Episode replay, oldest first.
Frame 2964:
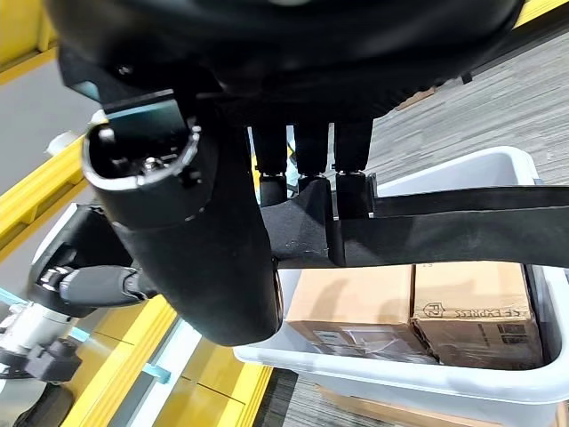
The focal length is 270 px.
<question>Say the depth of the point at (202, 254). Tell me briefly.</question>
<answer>The point at (202, 254) sits about 63 mm away.</answer>
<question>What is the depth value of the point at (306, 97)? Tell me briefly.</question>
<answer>Estimated at 59 mm.</answer>
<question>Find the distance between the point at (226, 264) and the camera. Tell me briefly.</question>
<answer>That's 67 mm.</answer>
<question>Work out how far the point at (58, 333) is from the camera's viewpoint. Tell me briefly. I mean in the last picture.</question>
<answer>The point at (58, 333) sits about 266 mm away.</answer>
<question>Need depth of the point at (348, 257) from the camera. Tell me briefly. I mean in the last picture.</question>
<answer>I'd say 110 mm.</answer>
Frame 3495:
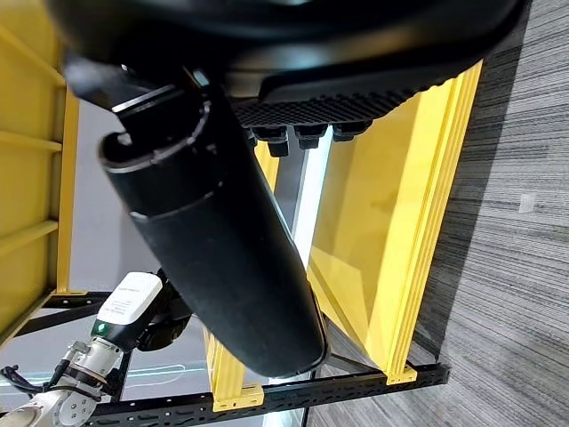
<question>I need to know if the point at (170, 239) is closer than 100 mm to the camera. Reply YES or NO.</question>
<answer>YES</answer>
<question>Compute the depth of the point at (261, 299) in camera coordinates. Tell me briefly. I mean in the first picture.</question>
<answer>I'd say 81 mm.</answer>
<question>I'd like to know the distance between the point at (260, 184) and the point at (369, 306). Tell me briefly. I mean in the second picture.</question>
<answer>My estimate is 694 mm.</answer>
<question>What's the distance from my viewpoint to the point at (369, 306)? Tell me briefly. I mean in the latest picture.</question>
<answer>Estimated at 687 mm.</answer>
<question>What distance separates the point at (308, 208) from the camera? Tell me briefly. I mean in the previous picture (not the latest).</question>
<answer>99 mm.</answer>
